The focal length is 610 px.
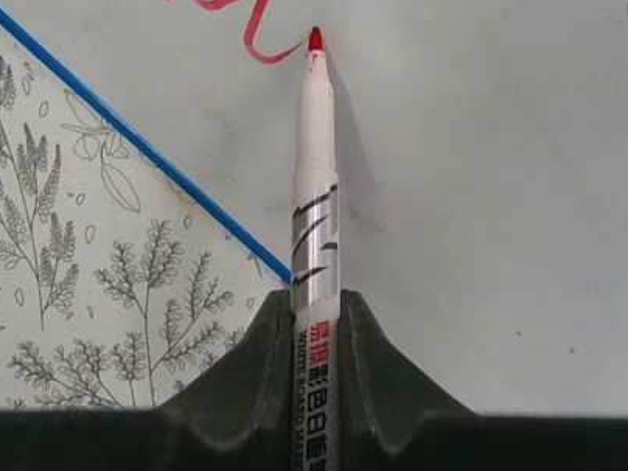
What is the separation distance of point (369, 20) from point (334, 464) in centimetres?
8.9

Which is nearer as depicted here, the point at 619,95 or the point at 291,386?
the point at 291,386

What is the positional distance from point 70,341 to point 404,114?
159 millimetres

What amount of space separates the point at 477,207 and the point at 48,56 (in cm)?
14.9

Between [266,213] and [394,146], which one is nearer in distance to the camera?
[394,146]

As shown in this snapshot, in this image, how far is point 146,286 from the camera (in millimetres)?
226

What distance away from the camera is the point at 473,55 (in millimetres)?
124

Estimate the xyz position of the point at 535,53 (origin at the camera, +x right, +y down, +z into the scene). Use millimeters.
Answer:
(43, -36, 117)

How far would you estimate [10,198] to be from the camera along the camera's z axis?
22.4 cm

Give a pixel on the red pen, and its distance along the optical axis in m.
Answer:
(316, 188), 0.127 m

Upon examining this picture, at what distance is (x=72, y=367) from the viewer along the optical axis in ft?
0.760

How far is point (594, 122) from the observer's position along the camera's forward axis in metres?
0.120

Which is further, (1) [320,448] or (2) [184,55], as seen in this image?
(2) [184,55]

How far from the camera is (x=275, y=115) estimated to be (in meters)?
0.163

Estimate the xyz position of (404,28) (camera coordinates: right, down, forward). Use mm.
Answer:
(19, -44, 128)

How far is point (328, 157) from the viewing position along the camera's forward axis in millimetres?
129

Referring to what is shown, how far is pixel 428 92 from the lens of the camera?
0.440 feet
